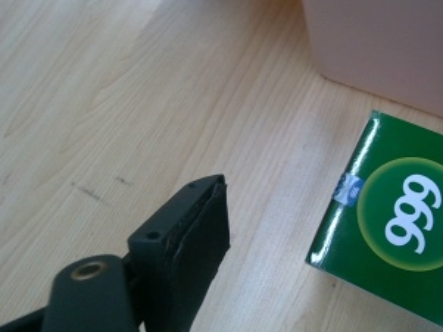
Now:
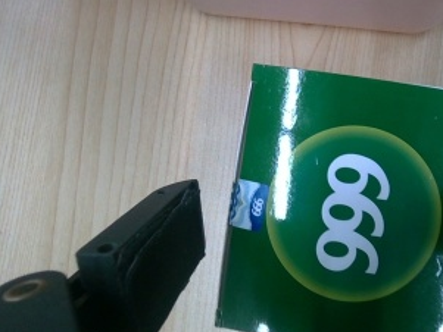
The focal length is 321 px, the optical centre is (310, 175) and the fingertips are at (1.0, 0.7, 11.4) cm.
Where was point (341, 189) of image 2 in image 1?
[410, 194]
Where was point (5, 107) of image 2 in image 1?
[170, 102]
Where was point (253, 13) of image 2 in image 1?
[358, 84]
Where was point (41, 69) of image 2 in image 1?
[203, 85]
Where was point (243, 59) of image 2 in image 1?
[342, 112]
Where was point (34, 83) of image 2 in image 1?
[195, 92]
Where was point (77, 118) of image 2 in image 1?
[215, 121]
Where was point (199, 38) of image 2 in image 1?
[315, 92]
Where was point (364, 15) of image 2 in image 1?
[435, 100]
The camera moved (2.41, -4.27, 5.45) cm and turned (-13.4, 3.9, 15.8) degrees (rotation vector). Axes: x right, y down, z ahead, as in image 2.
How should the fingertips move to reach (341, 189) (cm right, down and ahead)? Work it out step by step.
Same point in image 1: (410, 194)
Lens distortion: small
Without the rotation = (410, 194) rotated by (13.4, -3.9, -15.8) degrees = (380, 94)
Parallax in y = 94 - 189 = -95 px
Pixels from centre = 94 - 175 = -81 px
Depth = (focal length * move down - pixels from centre * move ahead) / parallax = (321 * (-4.27) - (-81) * 5.45) / (-95) = (-1370.67 - (-441.45)) / (-95) = -929.22 / (-95) = 9.8 cm
Right of the camera = (x - centre x) * depth / focal length = (341 - 310) * 9.8 / 321 = 0.9 cm
Down from the camera = (y - centre y) * depth / focal length = (189 - 175) * 9.8 / 321 = 0.4 cm
Offset = (right, down, depth) - fingertips = (0.9, 0.4, 9.8) - (1.0, 0.7, 11.4) = (-0.1, -0.3, -1.6) cm
Between the fingers? yes
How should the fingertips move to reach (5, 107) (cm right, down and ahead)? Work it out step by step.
Same point in image 1: (170, 102)
Lens distortion: small
Without the rotation = (170, 102) rotated by (13.4, -3.9, -15.8) degrees = (105, 64)
Parallax in x = 105 - 5 = 100 px
Pixels from centre = 105 - 310 = -205 px
Depth = (focal length * move right - pixels from centre * move ahead) / parallax = (321 * 2.41 - (-205) * 5.45) / 100 = (773.61 - (-1117.25)) / 100 = 1890.86 / 100 = 18.9 cm
Right of the camera: about -18.2 cm
Down from the camera: about -4.0 cm
Offset = (right, down, depth) - fingertips = (-18.2, -4.0, 18.9) - (1.0, 0.7, 11.4) = (-19.2, -4.7, 7.5) cm
Between the fingers? no
